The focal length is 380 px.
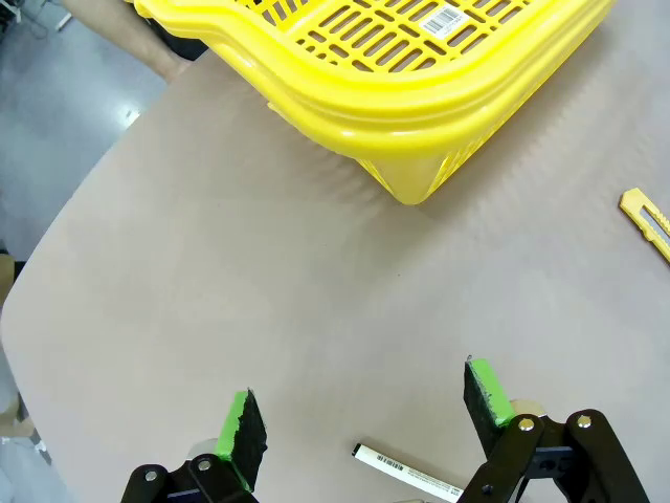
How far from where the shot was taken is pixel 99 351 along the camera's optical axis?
0.285m

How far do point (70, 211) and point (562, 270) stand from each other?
0.430 m

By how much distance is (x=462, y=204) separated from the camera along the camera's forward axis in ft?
0.793

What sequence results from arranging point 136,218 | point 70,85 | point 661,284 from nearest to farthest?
point 661,284, point 136,218, point 70,85

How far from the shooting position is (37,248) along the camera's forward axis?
0.321 metres

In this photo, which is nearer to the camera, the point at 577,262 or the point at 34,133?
the point at 577,262

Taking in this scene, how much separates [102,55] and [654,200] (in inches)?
90.89

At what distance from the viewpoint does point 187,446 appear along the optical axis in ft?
0.839

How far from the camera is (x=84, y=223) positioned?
1.010 feet

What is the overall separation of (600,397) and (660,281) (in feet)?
0.315

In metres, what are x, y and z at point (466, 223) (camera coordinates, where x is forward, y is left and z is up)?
(0.240, -0.088, 0.020)

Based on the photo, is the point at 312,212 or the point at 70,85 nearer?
the point at 312,212

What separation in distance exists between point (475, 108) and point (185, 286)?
234mm

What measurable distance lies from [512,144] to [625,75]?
14.3 centimetres

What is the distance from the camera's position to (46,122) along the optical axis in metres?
1.621

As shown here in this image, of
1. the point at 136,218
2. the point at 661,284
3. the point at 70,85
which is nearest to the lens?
the point at 661,284

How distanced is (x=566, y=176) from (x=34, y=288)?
50.1 centimetres

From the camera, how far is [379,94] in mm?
129

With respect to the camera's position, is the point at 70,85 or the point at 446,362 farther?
the point at 70,85

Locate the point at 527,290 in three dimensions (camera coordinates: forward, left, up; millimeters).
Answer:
(225, -126, -24)

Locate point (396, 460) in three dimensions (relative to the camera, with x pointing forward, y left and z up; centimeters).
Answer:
(22.6, -4.2, -13.7)

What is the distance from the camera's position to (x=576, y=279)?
0.219 m

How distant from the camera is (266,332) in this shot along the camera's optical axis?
25.6 cm
